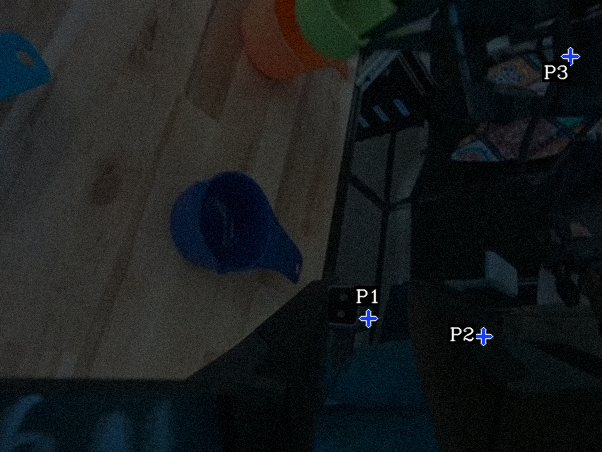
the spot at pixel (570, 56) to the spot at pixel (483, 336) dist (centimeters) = 34.8
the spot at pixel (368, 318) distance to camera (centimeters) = 43.6
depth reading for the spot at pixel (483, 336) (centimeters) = 7.1
